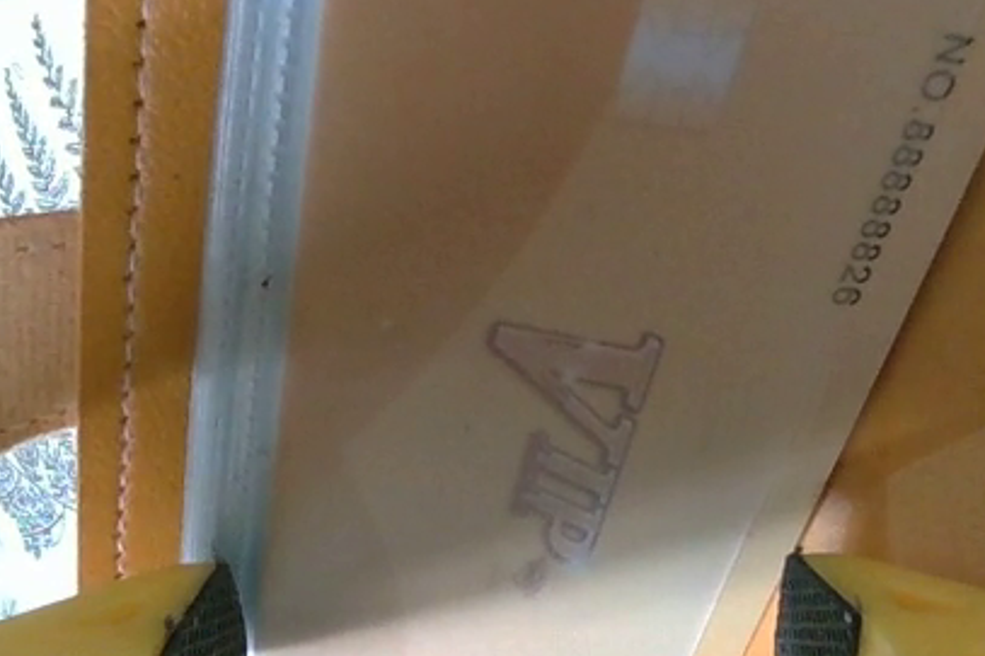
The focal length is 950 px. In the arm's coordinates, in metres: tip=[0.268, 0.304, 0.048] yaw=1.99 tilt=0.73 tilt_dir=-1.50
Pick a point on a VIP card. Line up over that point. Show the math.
VIP card: pixel (618, 313)
Going straight down, the gripper lands at: (512, 601)
Error right in the image: about 0.011 m
Error up in the image: about 0.032 m
Image right, in the arm's axes = (cos(yaw), sin(yaw)) = (cos(1.99), sin(1.99)) = (-0.407, 0.913)
Image up, in the arm's axes = (-sin(yaw), cos(yaw)) = (-0.913, -0.407)
Move = error right * image right + error up * image up = 0.011 * (-0.407, 0.913) + 0.032 * (-0.913, -0.407) = (-0.034, -0.003) m
Goal = tip + move = (0.268, 0.304) + (-0.034, -0.003) = (0.234, 0.301) m
Length of the move = sqrt((-0.034)^2 + (-0.003)^2) = 0.034 m
Already lined up (within 0.02 m)? 0.034 >= 0.02, so no
